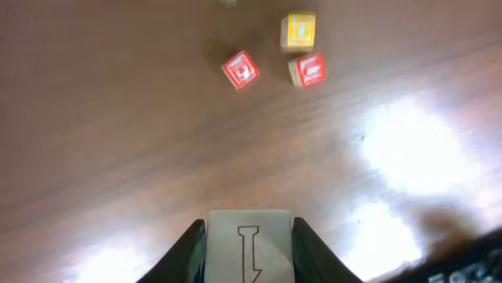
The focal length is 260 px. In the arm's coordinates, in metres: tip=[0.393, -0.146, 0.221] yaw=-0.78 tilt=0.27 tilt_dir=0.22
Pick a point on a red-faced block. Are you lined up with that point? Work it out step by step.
Red-faced block: at (241, 71)
Where the gripper would land: (249, 232)
Error right in the picture ≈ 0.018 m, ignoring height (the point only appears left of the landing spot because of the viewpoint)
Error up in the picture ≈ 0.066 m
Picture right, in the arm's axes = (cos(yaw), sin(yaw)) = (cos(-0.78), sin(-0.78)) = (0.711, -0.703)
Picture up, in the arm's axes = (-sin(yaw), cos(yaw)) = (0.703, 0.711)
Move = error right × picture right + error up × picture up = 0.018 × (0.711, -0.703) + 0.066 × (0.703, 0.711) = (0.059, 0.034) m
Target = tip + move = (0.393, -0.146) + (0.059, 0.034) = (0.452, -0.112) m
Distance to move = √(0.059² + 0.034²) = 0.068 m
Lined up (within 0.02 m)? 0.068 ≥ 0.02, so no
